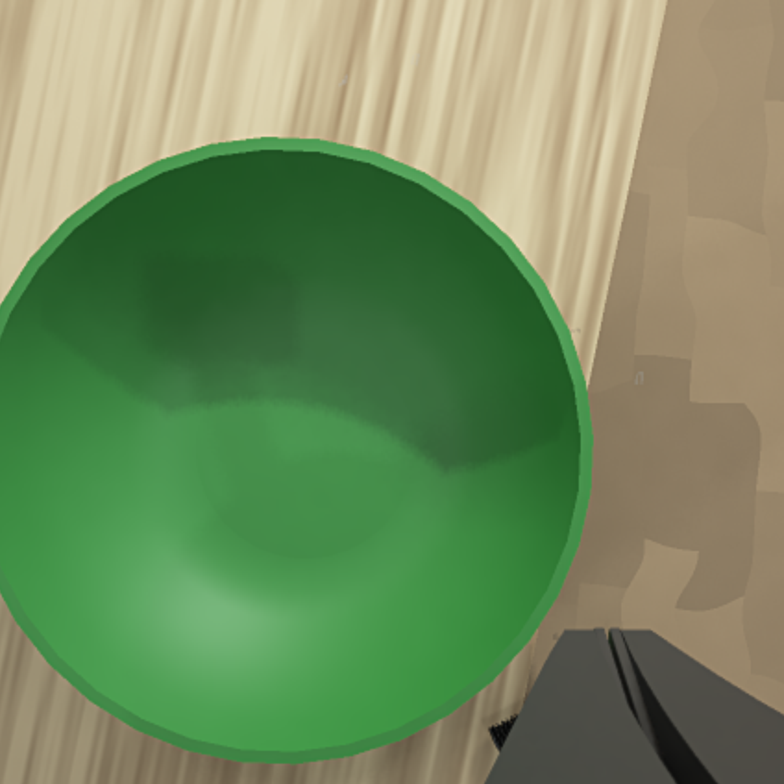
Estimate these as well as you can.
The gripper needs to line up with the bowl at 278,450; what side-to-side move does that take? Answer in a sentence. The horizontal offset in the image from the tool tip to the bowl at 278,450 is 7 cm to the left.
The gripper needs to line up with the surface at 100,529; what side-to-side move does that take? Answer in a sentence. The horizontal offset in the image from the tool tip to the surface at 100,529 is 12 cm to the left.
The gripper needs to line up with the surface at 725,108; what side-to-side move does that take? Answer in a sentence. The horizontal offset in the image from the tool tip to the surface at 725,108 is 6 cm to the right.
